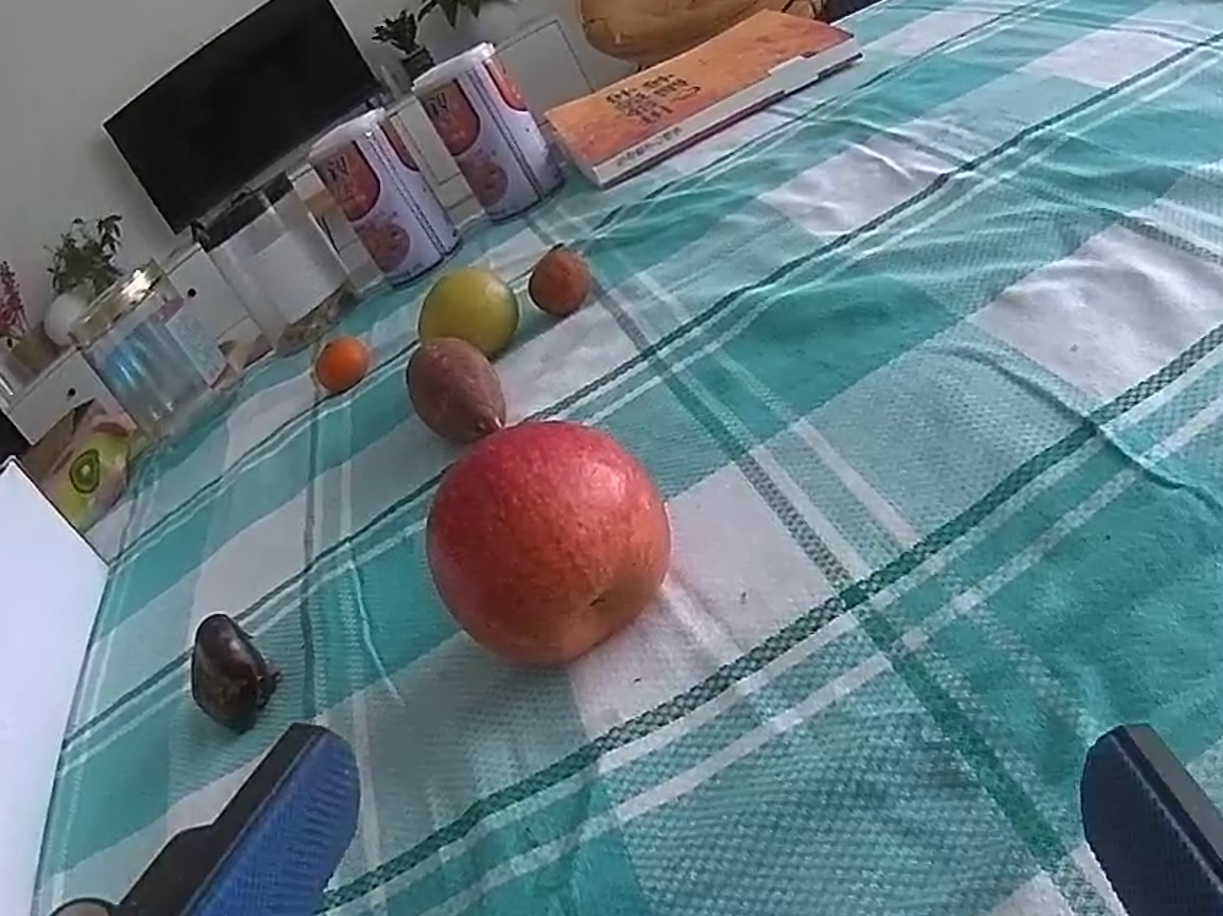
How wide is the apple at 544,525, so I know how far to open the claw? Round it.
approx. 0.07m
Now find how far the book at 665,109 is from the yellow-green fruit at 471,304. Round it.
approx. 0.24m
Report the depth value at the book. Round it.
approx. 0.57m
